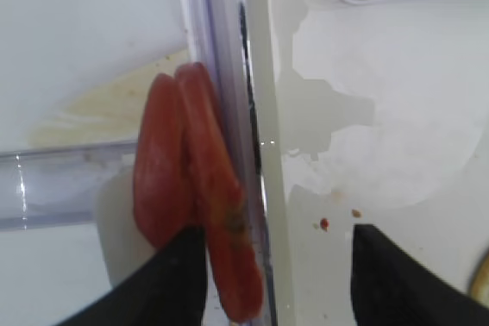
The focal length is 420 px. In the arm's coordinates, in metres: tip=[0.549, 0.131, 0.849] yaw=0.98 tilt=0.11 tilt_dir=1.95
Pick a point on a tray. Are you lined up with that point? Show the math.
Tray: pixel (405, 135)
Spot straight below the gripper: (268, 179)
Offset right in the picture ≈ 0.059 m
Offset up in the picture ≈ 0.019 m
Picture right, in the arm's axes = (cos(yaw), sin(yaw)) = (cos(0.98), sin(0.98)) = (0.557, 0.830)
Picture up, in the arm's axes = (-sin(yaw), cos(yaw)) = (-0.830, 0.557)
Move = offset right * picture right + offset up * picture up = 0.059 * (0.557, 0.830) + 0.019 * (-0.830, 0.557) = (0.017, 0.060) m
Target = tip + move = (0.549, 0.131) + (0.017, 0.060) = (0.566, 0.191) m
Distance to move = sqrt(0.017^2 + 0.060^2) = 0.062 m
Lined up (within 0.02 m)? 0.062 >= 0.02, so no
